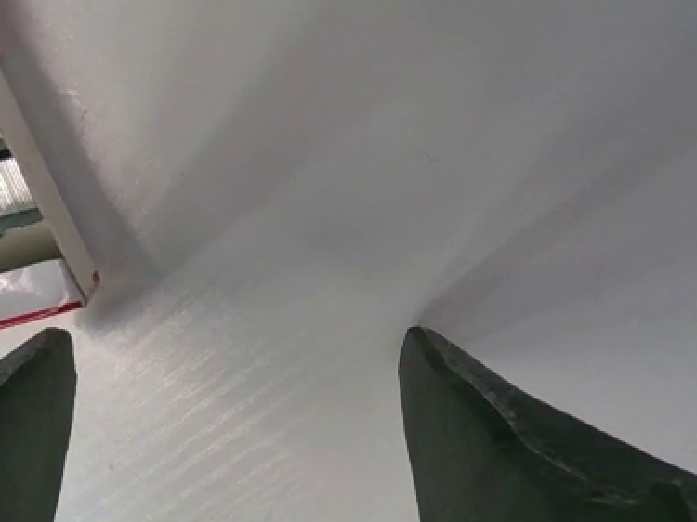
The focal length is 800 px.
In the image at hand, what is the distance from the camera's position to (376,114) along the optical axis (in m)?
0.132

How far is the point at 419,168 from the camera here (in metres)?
0.136

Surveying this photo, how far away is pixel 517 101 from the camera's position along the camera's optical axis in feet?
0.430

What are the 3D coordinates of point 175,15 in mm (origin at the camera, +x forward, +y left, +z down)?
(123, 27, -39)

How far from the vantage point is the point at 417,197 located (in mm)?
139

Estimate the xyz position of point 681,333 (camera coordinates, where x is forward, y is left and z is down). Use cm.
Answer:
(15.2, -5.9, 1.3)

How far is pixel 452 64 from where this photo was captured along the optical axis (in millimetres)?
128

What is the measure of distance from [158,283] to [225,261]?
0.045 ft

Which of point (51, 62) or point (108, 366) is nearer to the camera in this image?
point (51, 62)

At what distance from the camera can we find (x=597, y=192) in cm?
13.9

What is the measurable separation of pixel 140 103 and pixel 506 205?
6.4 cm

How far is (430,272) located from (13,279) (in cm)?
7.4

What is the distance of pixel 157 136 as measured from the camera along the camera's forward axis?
13.3 centimetres

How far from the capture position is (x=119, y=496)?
17.1 cm

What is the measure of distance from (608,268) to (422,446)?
4.5 cm

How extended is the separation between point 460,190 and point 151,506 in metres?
0.097

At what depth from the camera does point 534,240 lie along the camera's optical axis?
0.143 meters

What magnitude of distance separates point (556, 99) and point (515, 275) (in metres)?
0.032

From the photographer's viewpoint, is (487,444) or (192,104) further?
(192,104)

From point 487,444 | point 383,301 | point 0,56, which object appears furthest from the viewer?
point 383,301

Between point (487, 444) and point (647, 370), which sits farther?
point (647, 370)

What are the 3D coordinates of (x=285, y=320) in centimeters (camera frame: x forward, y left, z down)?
(15.0, 1.2, 1.1)

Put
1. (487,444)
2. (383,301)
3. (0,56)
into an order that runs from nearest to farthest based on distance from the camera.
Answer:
(487,444), (0,56), (383,301)
